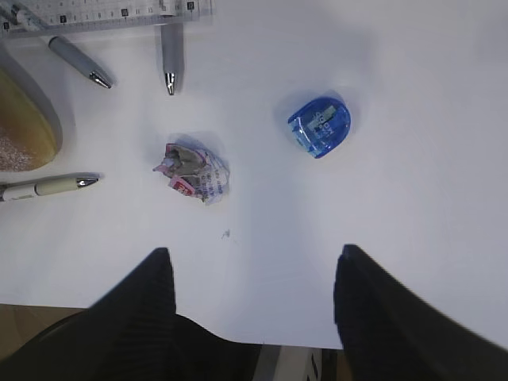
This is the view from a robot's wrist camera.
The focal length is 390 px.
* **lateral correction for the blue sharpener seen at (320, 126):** right
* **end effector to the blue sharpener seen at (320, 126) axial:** 157 mm
